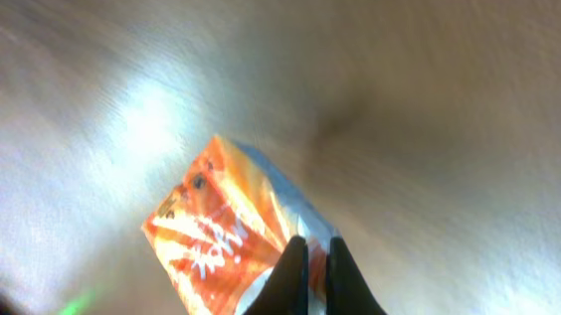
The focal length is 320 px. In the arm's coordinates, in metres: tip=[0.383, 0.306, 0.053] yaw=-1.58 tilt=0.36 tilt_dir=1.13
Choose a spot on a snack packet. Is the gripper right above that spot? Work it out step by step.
Snack packet: pixel (206, 256)
Going straight down, the gripper lands at: (314, 253)
Offset right in the image ≈ -0.051 m
Offset up in the image ≈ -0.024 m
Image right, in the arm's axes = (cos(yaw), sin(yaw)) = (cos(-1.58), sin(-1.58)) = (-0.009, -1.000)
Image up, in the arm's axes = (-sin(yaw), cos(yaw)) = (1.000, -0.009)
Move = offset right * image right + offset up * image up = -0.051 * (-0.009, -1.000) + (-0.024) * (1.000, -0.009) = (-0.024, 0.051) m
New position = tip + move = (0.383, 0.306) + (-0.024, 0.051) = (0.359, 0.357) m
Length of the move = sqrt((-0.024)^2 + 0.051^2) = 0.056 m
Lined up (within 0.02 m)? 0.056 >= 0.02, so no
